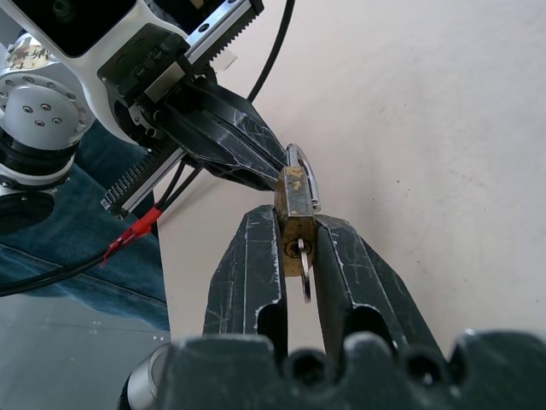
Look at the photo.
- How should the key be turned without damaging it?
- Hold the lock steady and twist gently.
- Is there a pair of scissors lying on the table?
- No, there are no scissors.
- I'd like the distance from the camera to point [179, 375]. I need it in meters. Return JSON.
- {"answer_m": 0.047}
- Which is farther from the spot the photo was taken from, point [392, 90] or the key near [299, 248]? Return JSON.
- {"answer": "point [392, 90]"}
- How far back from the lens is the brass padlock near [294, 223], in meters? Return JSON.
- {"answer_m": 0.087}
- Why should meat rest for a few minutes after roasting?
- Resting helps the meat keep its juices when it is cut.
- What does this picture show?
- Two black robot grippers meet at a small brass padlock with a key in it, above a pale tabletop, with part of a white robot arm and someone's blue jeans at the left.
